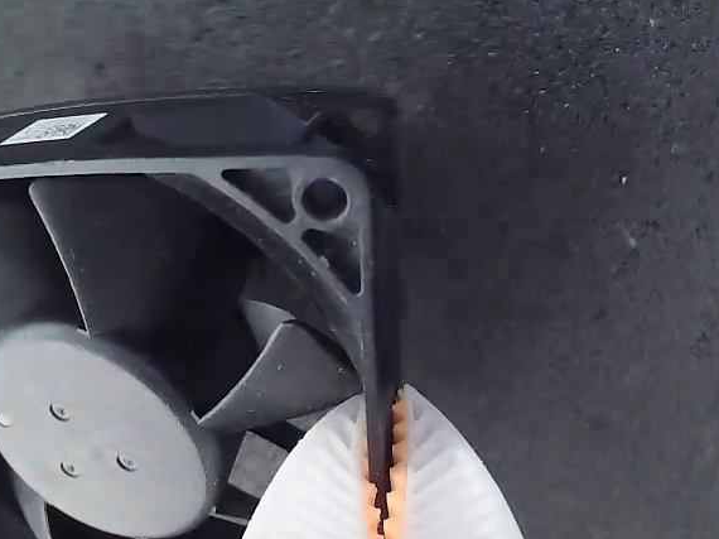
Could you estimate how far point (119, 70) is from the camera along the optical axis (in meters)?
0.131

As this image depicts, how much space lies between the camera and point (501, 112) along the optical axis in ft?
0.389

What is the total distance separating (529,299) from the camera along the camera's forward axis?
137mm

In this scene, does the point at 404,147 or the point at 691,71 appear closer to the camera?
the point at 691,71

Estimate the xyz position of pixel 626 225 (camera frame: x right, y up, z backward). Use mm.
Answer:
(51, 9, -124)

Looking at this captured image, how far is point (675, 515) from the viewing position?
0.158m

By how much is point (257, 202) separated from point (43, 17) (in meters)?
0.079

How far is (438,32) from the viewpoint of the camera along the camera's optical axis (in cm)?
11.3

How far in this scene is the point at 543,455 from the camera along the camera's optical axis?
157mm

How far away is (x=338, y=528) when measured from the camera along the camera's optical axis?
0.105 m

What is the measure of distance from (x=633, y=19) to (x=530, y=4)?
1.8 cm

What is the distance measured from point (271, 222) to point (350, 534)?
0.050m

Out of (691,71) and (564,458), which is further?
(564,458)

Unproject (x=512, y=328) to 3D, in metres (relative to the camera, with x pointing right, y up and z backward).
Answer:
(0.032, -0.012, -0.142)

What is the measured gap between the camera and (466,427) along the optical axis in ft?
0.519

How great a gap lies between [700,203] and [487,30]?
52 mm

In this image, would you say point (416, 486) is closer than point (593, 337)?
Yes

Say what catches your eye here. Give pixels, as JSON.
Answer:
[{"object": "cooling fan", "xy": [116, 393]}]
